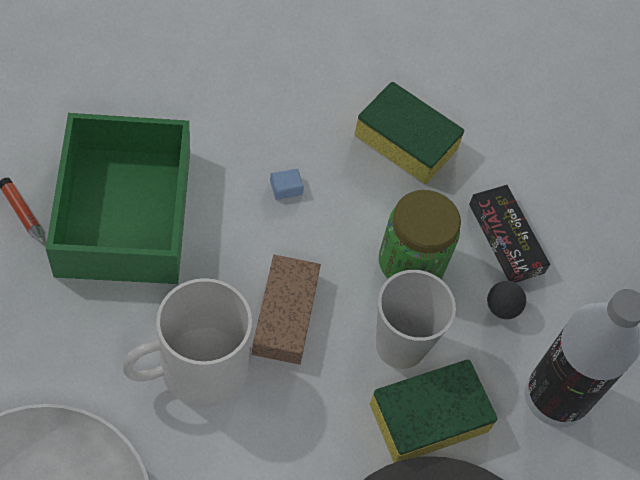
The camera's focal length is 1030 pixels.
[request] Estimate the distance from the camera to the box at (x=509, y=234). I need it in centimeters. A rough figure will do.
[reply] It's 110 centimetres away.
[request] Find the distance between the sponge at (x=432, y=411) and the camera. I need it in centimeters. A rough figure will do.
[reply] Looks like 98 centimetres.
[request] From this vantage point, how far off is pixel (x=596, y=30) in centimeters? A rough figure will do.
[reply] It's roughly 128 centimetres from the lens.
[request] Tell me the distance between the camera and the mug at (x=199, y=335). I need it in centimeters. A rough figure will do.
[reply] Around 103 centimetres.
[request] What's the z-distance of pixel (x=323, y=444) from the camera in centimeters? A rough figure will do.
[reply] The camera is 99 centimetres from pixel (x=323, y=444).
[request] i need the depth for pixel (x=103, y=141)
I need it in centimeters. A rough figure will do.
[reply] 111 centimetres.
